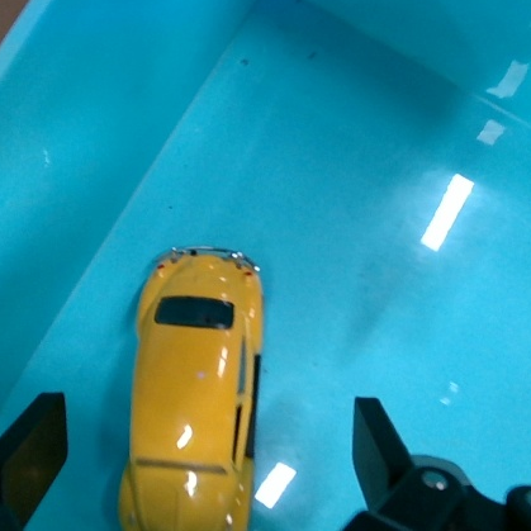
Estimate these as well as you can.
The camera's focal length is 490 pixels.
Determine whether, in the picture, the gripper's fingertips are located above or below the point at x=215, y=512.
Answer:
above
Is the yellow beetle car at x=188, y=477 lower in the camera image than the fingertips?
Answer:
yes
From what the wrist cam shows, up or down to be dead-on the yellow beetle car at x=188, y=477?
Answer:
down
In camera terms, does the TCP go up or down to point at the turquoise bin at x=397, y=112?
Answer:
up
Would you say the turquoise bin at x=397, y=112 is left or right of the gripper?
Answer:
right
